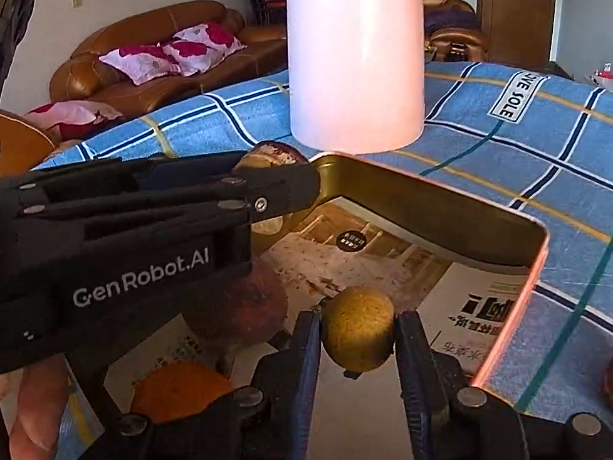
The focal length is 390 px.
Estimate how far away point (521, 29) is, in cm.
355.2
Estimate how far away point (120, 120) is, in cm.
140.9
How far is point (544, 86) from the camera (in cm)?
36.1
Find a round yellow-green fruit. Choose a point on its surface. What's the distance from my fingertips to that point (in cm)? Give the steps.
Where the fingertips would meet: pixel (357, 329), depth ≈ 12.9 cm
Round yellow-green fruit: pixel (358, 336), depth ≈ 10.9 cm
Ahead = object depth - fingertip depth = 10.9 - 12.9 = -2.0 cm
Right of the fingertips ≈ 0.0 cm
Down from the fingertips ≈ -0.4 cm
Total distance = √(ahead² + right² + down²) = √((-2.0)² + 0.0² + (-0.4)²) = 2.0 cm
